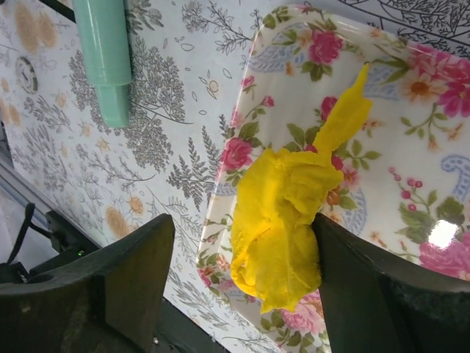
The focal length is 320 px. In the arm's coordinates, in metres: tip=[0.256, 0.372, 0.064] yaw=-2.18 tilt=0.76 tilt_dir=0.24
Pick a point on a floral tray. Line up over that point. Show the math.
Floral tray: at (441, 196)
Spot straight below the gripper: (240, 219)
Offset right in the image ≈ 0.075 m
Offset up in the image ≈ 0.010 m
Image right, in the arm's axes = (cos(yaw), sin(yaw)) = (cos(-2.18), sin(-2.18)) = (-0.572, -0.820)
Image up, in the arm's axes = (-sin(yaw), cos(yaw)) = (0.820, -0.572)
Move = offset right · image right + offset up · image up = 0.075 · (-0.572, -0.820) + 0.010 · (0.820, -0.572) = (-0.035, -0.067) m
Goal = tip + move = (0.256, 0.372) + (-0.035, -0.067) = (0.221, 0.305) m
Distance to move = √((-0.035)² + (-0.067)²) = 0.076 m
Already lined up (within 0.02 m)? 0.076 ≥ 0.02, so no
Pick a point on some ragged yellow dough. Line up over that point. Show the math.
Ragged yellow dough: at (286, 184)
Spot straight below the gripper: (240, 219)
Offset right in the image ≈ 0.020 m
Offset up in the image ≈ 0.021 m
Image right, in the arm's axes = (cos(yaw), sin(yaw)) = (cos(-2.18), sin(-2.18)) = (-0.572, -0.820)
Image up, in the arm's axes = (-sin(yaw), cos(yaw)) = (0.820, -0.572)
Move = offset right · image right + offset up · image up = 0.020 · (-0.572, -0.820) + 0.021 · (0.820, -0.572) = (0.006, -0.028) m
Goal = tip + move = (0.256, 0.372) + (0.006, -0.028) = (0.262, 0.344) m
Distance to move = √(0.006² + (-0.028)²) = 0.029 m
Already lined up (within 0.02 m)? 0.029 ≥ 0.02, so no
